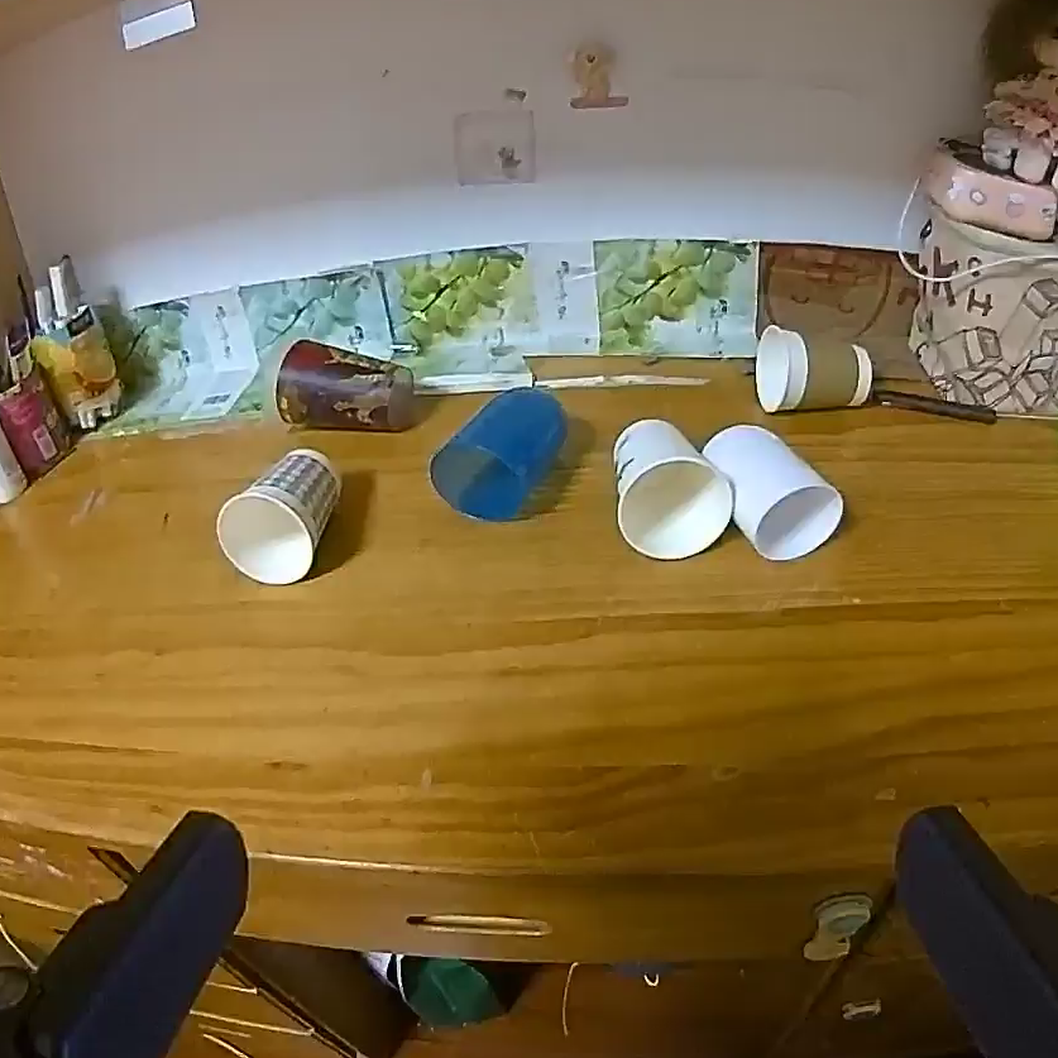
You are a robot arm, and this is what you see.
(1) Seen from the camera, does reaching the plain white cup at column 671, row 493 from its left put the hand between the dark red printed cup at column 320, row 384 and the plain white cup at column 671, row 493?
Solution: Yes
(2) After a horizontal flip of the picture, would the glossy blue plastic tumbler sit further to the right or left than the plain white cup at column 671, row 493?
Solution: Right
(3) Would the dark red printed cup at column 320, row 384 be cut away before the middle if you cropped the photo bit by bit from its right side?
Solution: No
